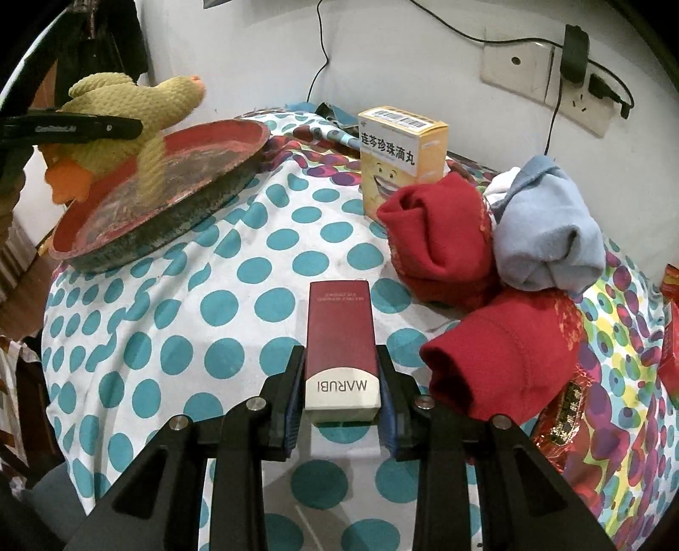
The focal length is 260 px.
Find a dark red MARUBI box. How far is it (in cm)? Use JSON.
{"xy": [341, 339], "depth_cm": 10.6}
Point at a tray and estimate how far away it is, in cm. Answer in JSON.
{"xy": [178, 169], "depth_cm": 30.1}
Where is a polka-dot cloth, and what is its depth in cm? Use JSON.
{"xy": [191, 305], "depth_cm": 14.8}
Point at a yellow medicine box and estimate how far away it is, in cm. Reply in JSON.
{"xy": [403, 156], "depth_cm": 13.5}
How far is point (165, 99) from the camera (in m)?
0.163
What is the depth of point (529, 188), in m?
0.108
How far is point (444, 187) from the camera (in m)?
0.112
